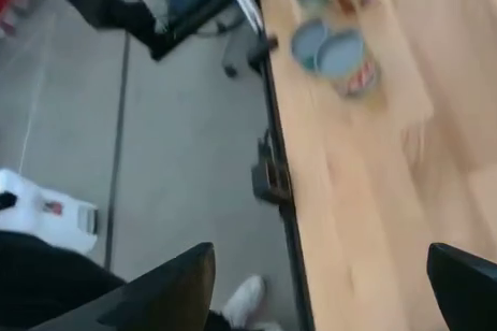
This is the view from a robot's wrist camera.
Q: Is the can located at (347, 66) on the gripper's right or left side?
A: right
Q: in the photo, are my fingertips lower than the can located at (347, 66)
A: yes
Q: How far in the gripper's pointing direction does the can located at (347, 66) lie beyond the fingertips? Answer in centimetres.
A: 33.3
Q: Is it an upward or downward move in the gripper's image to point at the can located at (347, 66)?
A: up
